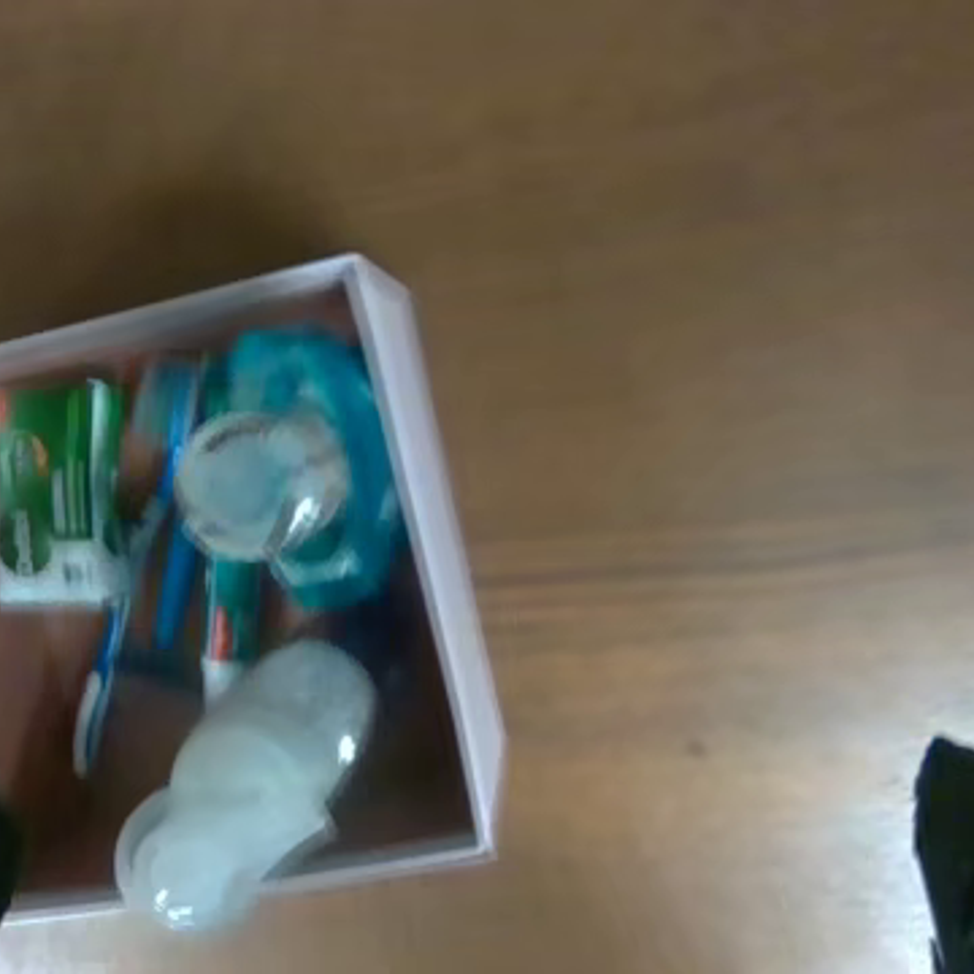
Q1. If a crop box centered on the bottle seen at [236, 821] were slid until it was centered on the green packet seen at [50, 423], would it slide left or right?
A1. Left.

Q2. In a mirrored copy of this image, which would be further left, the green packet seen at [50, 423] or the bottle seen at [236, 821]?
A2. The bottle.

